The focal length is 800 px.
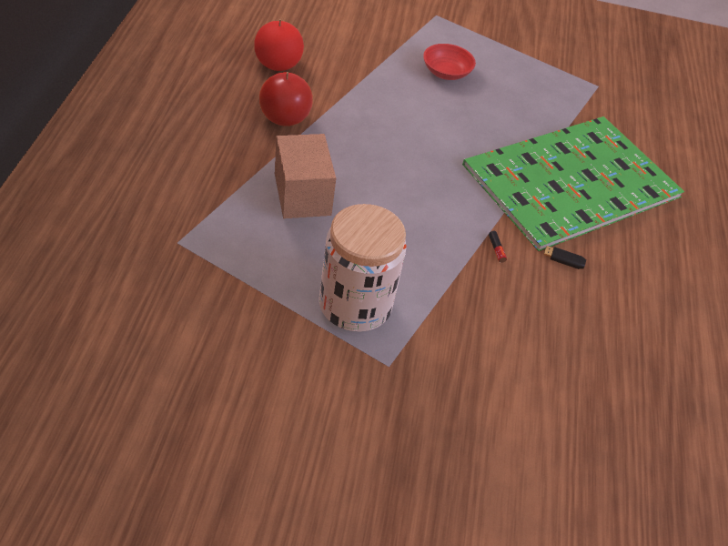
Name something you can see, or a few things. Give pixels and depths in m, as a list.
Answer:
- battery (497, 247): 0.971 m
- book (571, 181): 1.064 m

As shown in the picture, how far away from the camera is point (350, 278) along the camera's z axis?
0.80m

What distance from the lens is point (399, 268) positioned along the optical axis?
82.2 centimetres

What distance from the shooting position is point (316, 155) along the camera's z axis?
95.8cm

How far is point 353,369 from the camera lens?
2.765 ft

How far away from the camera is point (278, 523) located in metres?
0.73

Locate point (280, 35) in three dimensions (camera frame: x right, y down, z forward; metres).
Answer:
(-0.116, -0.330, 1.114)

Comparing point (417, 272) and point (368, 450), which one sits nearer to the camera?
point (368, 450)

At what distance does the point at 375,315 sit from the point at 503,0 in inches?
29.82

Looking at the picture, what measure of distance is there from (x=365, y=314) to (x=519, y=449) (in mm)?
208

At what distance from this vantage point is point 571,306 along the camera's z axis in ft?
3.07

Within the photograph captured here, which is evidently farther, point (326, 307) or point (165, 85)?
point (165, 85)

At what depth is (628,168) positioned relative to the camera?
1095mm

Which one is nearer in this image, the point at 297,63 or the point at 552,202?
the point at 552,202

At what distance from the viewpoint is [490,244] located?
3.235ft

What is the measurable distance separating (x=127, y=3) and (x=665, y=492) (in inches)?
43.79

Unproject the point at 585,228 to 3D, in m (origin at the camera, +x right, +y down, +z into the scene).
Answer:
(0.279, -0.056, 1.008)

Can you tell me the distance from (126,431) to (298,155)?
379mm
